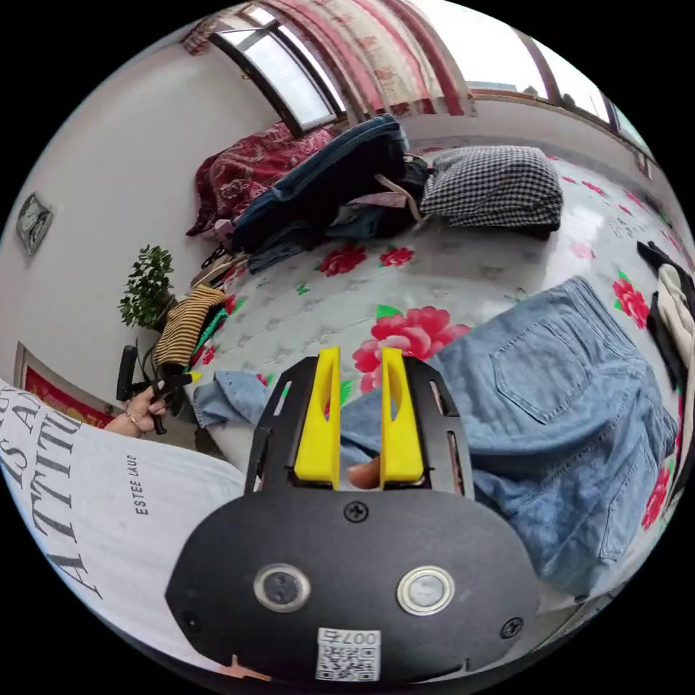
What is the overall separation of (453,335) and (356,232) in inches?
13.76

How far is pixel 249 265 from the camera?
77.6 centimetres

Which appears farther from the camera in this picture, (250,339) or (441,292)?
(250,339)

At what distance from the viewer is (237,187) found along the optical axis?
2.781ft

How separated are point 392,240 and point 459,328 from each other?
12.90 inches

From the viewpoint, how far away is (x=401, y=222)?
46.8cm

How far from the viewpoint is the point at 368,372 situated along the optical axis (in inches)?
13.31

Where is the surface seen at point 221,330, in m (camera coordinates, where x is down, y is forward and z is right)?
(-0.089, 0.653, -0.463)

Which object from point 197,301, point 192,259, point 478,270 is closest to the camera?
point 478,270

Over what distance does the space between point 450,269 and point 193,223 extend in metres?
1.605

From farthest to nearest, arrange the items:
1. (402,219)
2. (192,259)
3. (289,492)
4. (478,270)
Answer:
(192,259) → (402,219) → (478,270) → (289,492)

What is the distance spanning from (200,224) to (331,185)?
1229 millimetres

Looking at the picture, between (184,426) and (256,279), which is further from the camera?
(184,426)

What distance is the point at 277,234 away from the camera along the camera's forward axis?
25.29 inches

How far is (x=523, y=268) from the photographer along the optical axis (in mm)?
296

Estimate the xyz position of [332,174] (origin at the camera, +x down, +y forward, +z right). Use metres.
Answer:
(-0.440, 0.381, -0.042)

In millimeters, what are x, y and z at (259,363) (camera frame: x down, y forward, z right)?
(21, 470, -220)

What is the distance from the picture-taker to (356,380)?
1.114ft

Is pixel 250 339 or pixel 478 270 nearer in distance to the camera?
pixel 478 270

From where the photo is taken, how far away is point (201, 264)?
44.05 inches

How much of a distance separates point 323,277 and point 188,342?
51.9 cm

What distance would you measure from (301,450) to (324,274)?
537mm

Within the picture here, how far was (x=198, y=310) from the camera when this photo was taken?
23.79 inches
